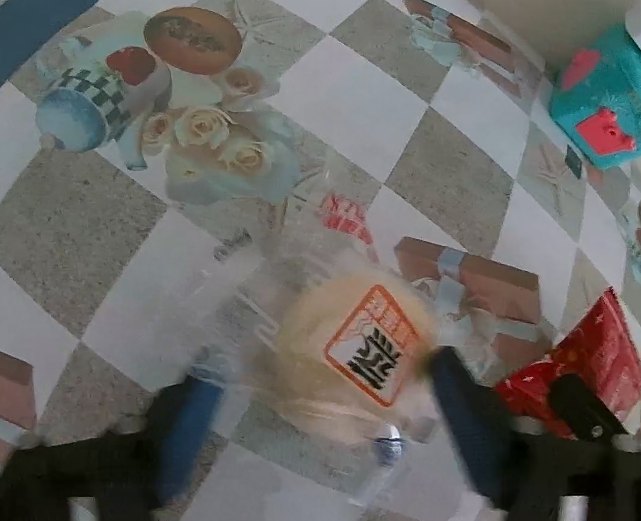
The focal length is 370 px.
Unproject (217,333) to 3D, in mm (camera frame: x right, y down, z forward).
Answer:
(-37, 26, 128)

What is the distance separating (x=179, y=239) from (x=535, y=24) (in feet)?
0.972

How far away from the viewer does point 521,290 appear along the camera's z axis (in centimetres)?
17.5

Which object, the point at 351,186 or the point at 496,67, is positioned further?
the point at 496,67

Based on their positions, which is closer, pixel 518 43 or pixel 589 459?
pixel 589 459

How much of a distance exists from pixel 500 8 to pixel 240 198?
258 mm

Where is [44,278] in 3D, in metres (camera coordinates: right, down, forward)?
(-0.104, 0.007, 0.112)

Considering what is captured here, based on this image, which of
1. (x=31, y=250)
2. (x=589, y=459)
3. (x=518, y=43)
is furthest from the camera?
(x=518, y=43)

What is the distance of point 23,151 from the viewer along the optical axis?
11.5 centimetres

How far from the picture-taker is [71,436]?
0.104m

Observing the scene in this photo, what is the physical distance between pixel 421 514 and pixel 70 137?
22.6 centimetres

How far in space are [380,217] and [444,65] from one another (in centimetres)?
11.5

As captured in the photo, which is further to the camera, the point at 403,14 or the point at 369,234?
the point at 403,14

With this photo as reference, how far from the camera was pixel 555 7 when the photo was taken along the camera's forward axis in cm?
19.0

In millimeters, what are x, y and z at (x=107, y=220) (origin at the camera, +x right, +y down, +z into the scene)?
(-81, -15, 123)

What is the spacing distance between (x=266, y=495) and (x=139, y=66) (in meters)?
0.189

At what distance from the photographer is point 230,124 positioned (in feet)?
0.474

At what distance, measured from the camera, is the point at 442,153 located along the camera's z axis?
0.175 m

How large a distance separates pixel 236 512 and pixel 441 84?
23.2 centimetres

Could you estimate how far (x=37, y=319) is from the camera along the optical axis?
108 mm

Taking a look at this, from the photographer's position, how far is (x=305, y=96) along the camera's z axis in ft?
0.516

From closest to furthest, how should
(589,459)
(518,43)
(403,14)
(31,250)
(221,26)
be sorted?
(589,459)
(31,250)
(221,26)
(403,14)
(518,43)

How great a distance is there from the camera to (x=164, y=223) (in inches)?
5.11
